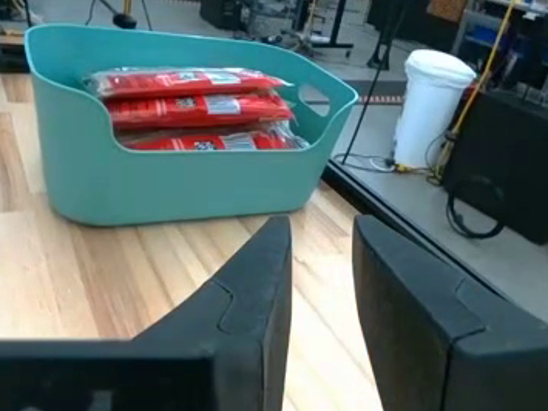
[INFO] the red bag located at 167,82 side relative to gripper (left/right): left
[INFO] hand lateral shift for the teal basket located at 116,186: 13.2 cm to the left
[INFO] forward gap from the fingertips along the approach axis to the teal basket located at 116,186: 24.2 cm
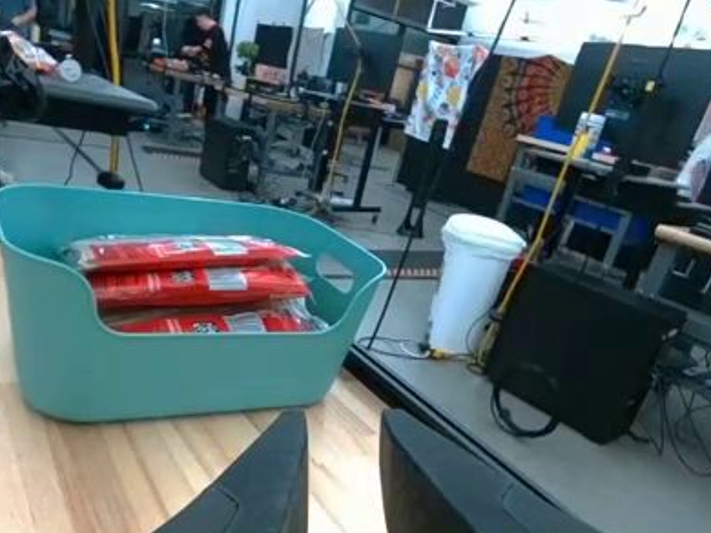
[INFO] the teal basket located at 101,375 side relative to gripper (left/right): left
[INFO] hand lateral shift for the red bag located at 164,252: 10.6 cm to the left
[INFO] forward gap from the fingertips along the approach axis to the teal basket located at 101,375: 24.2 cm
